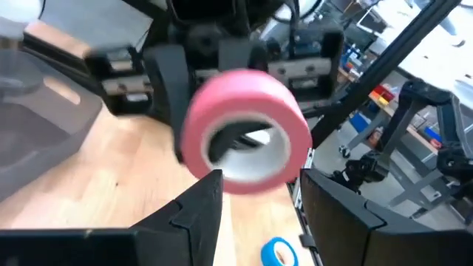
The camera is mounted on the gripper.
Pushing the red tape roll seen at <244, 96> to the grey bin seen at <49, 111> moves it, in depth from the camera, farther
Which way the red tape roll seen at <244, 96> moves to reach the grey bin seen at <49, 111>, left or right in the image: left.
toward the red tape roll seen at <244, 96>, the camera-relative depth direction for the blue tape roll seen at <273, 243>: closer
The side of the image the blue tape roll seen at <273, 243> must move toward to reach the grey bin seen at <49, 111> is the left.
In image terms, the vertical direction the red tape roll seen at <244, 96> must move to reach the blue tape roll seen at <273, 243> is down.
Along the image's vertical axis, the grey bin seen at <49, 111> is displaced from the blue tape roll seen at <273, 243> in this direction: up.
